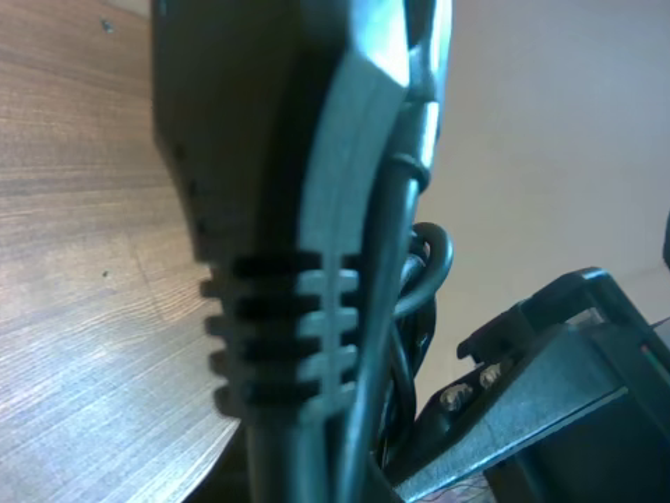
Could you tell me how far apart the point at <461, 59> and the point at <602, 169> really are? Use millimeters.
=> Around 276 millimeters.
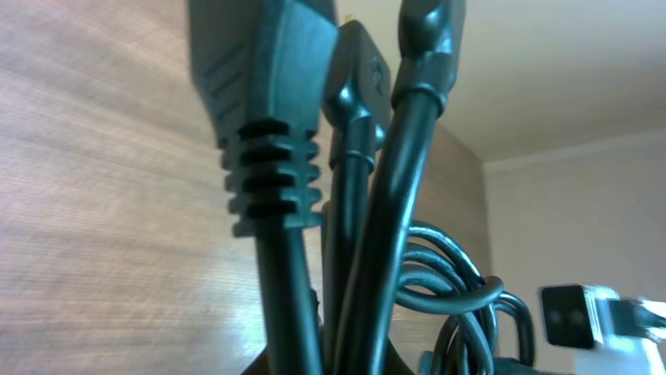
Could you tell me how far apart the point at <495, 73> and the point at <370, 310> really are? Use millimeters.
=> Around 593 millimeters.
